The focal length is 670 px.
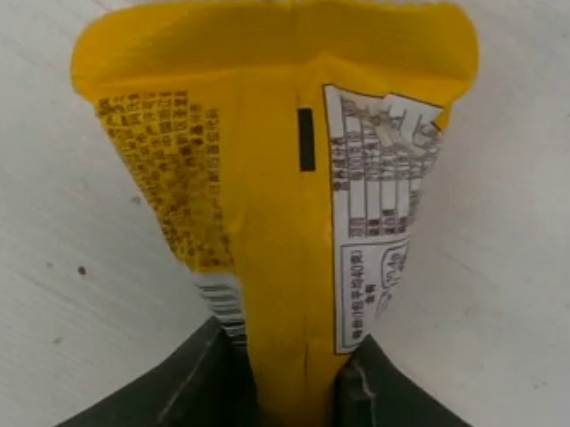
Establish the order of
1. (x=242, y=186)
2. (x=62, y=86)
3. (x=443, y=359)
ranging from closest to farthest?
(x=242, y=186) → (x=62, y=86) → (x=443, y=359)

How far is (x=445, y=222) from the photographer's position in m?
0.139

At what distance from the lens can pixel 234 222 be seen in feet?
0.326

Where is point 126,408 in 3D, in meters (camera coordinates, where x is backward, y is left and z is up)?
(-0.089, 0.021, -0.026)

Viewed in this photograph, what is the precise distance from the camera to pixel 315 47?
0.097 metres

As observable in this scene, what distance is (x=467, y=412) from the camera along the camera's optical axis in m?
0.159

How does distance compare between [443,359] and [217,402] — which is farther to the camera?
[443,359]

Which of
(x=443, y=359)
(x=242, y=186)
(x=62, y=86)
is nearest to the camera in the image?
(x=242, y=186)

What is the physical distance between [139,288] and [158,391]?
0.192ft

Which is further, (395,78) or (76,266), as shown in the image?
(76,266)

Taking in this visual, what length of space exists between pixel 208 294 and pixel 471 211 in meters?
0.061

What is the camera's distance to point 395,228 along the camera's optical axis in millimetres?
104

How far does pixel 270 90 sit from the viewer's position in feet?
0.321

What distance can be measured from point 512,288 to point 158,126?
8.6 cm

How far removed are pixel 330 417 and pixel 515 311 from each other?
0.193 feet

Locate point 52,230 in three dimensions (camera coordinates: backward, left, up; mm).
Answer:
(-147, 50, -4)

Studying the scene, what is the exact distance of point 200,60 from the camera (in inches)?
3.94

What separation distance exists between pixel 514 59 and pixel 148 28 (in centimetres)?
6.7

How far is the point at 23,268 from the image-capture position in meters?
0.151

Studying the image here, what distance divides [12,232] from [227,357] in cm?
5.8

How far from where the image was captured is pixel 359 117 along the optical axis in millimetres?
99

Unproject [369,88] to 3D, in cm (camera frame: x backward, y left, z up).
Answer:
(-10.0, -1.3, 1.8)

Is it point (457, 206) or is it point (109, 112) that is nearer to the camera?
point (109, 112)
